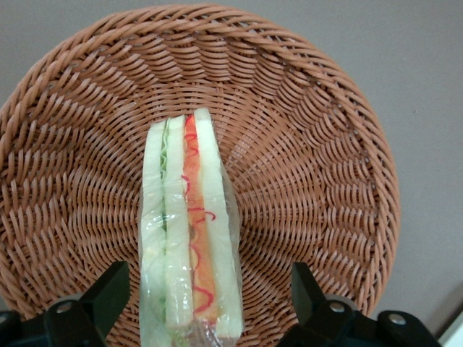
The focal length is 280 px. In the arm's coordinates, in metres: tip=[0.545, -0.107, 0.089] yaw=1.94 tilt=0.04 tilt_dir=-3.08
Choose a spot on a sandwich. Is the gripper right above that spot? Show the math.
Sandwich: pixel (189, 231)
Spot straight below the gripper: (212, 267)
Gap right in the picture ≈ -0.011 m
Gap up in the picture ≈ 0.026 m
Picture right, in the arm's axes = (cos(yaw), sin(yaw)) = (cos(1.94), sin(1.94)) = (-0.361, 0.933)
Picture up, in the arm's axes = (-sin(yaw), cos(yaw)) = (-0.933, -0.361)
Move = gap right × picture right + gap up × picture up = -0.011 × (-0.361, 0.933) + 0.026 × (-0.933, -0.361) = (-0.020, -0.020) m
Target = tip + move = (0.545, -0.107) + (-0.020, -0.020) = (0.525, -0.127) m
Length of the move = √((-0.020)² + (-0.020)²) = 0.028 m
Lined up (within 0.02 m)? 0.028 ≥ 0.02, so no
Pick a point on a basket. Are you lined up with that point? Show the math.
Basket: pixel (311, 144)
Spot straight below the gripper: (212, 267)
Gap right in the picture ≈ 0.078 m
Gap up in the picture ≈ 0.068 m
Picture right, in the arm's axes = (cos(yaw), sin(yaw)) = (cos(1.94), sin(1.94)) = (-0.361, 0.933)
Picture up, in the arm's axes = (-sin(yaw), cos(yaw)) = (-0.933, -0.361)
Move = gap right × picture right + gap up × picture up = 0.078 × (-0.361, 0.933) + 0.068 × (-0.933, -0.361) = (-0.092, 0.048) m
Target = tip + move = (0.545, -0.107) + (-0.092, 0.048) = (0.453, -0.059) m
Length of the move = √((-0.092)² + 0.048²) = 0.104 m
Lined up (within 0.02 m)? 0.104 ≥ 0.02, so no
